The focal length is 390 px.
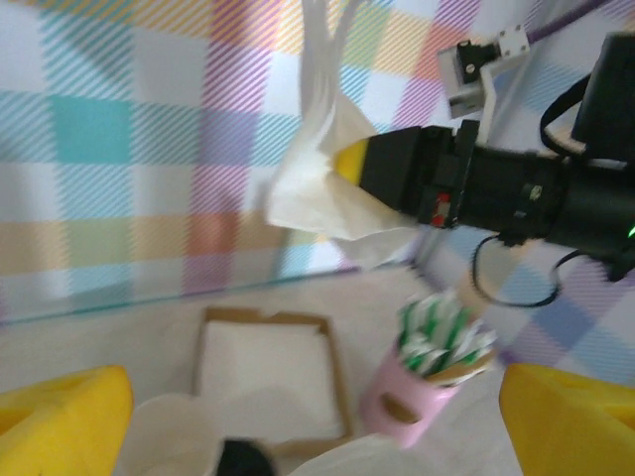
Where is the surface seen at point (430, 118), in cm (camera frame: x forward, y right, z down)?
(75.1, 22.9, -23.4)

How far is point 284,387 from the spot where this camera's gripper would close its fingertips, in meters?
0.517

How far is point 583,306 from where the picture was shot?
28.23 inches

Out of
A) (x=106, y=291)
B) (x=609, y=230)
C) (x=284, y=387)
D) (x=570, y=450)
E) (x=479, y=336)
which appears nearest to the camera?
(x=570, y=450)

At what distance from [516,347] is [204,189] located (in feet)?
2.361

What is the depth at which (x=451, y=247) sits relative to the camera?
3.136ft

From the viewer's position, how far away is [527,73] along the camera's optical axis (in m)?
0.762

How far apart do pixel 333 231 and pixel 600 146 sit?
16.7 cm

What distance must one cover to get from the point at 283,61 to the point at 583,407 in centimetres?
56.3

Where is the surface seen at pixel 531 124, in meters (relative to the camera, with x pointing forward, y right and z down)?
(0.772, 0.439, -0.230)

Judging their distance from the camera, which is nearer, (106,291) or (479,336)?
(479,336)

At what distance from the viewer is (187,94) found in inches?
20.19

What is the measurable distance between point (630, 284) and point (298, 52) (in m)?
0.664

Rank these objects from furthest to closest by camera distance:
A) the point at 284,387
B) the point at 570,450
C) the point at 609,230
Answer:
the point at 284,387
the point at 609,230
the point at 570,450

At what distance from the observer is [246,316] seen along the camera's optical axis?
650 millimetres

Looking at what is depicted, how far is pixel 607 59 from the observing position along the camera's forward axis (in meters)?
0.204

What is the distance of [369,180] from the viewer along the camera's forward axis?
274 mm

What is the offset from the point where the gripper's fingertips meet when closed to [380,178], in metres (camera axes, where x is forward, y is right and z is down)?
(0.177, 0.047, -0.077)

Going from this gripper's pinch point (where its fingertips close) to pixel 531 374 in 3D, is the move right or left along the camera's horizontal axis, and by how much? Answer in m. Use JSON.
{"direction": "right", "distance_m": 0.046}

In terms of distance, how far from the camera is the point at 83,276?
602 mm

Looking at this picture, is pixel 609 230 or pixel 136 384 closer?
pixel 609 230

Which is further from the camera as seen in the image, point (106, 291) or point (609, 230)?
point (106, 291)

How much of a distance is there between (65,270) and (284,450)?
16.26 inches

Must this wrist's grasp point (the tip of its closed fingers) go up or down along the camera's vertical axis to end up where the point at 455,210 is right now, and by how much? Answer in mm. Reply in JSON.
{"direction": "up", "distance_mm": 53}

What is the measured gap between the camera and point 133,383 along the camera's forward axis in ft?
1.800

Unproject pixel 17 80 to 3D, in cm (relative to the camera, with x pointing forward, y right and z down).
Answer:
(41.9, -32.0, -17.2)

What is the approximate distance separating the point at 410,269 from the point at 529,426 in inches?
36.58
